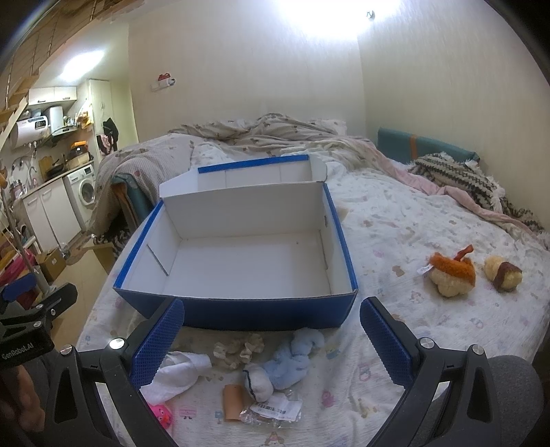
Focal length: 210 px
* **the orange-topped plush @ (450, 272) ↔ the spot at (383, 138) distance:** 1428 mm
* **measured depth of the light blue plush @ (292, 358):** 235 mm
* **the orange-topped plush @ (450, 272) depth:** 269 mm
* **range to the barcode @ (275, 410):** 185 mm
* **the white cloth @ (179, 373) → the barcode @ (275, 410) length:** 126 mm
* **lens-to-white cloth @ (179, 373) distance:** 208 mm
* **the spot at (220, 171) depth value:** 606 mm
